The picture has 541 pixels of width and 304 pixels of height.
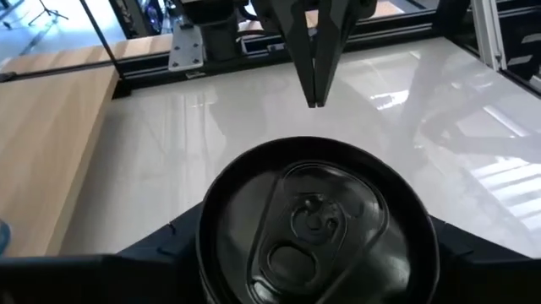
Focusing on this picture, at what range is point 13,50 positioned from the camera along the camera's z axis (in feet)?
6.91

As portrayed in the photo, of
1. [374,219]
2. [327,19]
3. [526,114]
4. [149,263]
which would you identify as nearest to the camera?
[149,263]

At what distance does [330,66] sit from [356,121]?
0.17m

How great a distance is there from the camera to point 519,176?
26.0cm

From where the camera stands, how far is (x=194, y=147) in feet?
1.01

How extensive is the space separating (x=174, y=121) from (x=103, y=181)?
10.6cm

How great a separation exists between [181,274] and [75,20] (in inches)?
126.45

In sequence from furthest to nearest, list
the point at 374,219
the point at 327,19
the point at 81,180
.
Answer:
the point at 81,180 > the point at 327,19 > the point at 374,219

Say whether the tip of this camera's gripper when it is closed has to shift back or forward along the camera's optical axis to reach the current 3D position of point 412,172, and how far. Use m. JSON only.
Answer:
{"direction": "forward", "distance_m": 0.159}

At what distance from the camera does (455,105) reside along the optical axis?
335mm

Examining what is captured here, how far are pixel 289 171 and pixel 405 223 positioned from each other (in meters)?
0.03

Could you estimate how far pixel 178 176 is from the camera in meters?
0.28

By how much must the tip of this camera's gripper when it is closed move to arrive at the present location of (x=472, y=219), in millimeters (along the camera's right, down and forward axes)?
(161, 37, 123)

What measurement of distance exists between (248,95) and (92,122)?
18.2 cm

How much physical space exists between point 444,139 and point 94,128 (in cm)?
36.7

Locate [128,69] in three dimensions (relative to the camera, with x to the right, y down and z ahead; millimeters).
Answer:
(-211, -125, 398)

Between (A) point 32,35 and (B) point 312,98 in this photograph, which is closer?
(B) point 312,98

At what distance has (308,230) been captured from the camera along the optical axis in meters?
0.07

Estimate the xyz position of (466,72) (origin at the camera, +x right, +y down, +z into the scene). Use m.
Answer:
(0.272, -0.117, 0.382)

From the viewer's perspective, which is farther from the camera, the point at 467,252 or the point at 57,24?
the point at 57,24

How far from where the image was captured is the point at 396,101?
0.34 m

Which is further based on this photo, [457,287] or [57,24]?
[57,24]

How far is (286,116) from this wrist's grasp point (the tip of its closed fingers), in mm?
234

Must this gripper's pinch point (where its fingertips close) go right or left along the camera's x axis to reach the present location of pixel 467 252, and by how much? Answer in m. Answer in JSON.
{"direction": "right", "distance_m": 0.033}

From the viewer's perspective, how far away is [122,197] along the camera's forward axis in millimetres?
267

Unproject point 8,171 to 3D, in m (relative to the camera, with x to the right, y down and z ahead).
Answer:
(-0.227, 0.014, 0.233)

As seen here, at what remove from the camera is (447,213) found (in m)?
0.24
